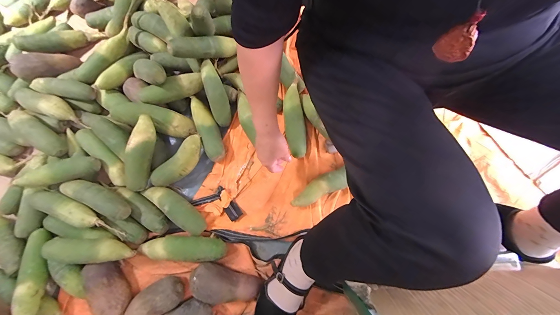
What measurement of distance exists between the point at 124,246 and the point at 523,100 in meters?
0.792

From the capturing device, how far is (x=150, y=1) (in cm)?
73.9

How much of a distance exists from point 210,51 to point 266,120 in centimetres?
34.1

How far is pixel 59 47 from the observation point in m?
0.786

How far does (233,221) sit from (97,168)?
0.391 meters

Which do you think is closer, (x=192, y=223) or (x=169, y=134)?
(x=192, y=223)

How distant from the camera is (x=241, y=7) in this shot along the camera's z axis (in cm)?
29.8

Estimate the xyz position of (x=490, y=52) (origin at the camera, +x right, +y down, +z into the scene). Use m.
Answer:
(0.250, -0.125, 0.288)

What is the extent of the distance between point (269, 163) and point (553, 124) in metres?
0.439

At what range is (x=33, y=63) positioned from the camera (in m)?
0.716

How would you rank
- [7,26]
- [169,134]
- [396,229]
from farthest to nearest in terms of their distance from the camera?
[7,26]
[169,134]
[396,229]

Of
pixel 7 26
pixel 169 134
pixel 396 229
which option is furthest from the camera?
pixel 7 26

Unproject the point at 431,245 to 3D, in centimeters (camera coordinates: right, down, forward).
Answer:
(13.2, 7.7, 21.1)

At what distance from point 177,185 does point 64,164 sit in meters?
0.279

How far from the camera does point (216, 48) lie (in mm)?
654

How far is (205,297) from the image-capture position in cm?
53.3

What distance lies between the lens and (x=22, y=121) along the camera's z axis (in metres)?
0.655

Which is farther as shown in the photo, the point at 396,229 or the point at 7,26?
the point at 7,26

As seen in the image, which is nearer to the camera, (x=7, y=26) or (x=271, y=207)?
(x=271, y=207)

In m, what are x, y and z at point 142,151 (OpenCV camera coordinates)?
(-0.352, -0.017, 0.616)

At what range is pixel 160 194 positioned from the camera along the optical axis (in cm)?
62.8

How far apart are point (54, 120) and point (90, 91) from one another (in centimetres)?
14.0

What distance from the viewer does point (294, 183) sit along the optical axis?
0.655m
